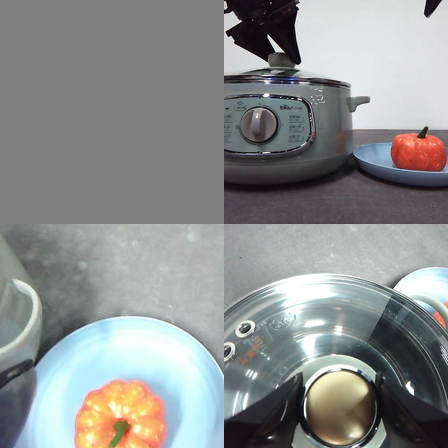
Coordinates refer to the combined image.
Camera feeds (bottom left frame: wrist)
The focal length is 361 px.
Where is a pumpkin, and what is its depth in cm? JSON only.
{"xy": [120, 425], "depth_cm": 29.1}
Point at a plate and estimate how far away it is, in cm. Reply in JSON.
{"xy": [141, 348], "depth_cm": 38.6}
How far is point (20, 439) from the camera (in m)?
0.330
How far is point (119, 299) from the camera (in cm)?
42.5
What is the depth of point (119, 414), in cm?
29.9
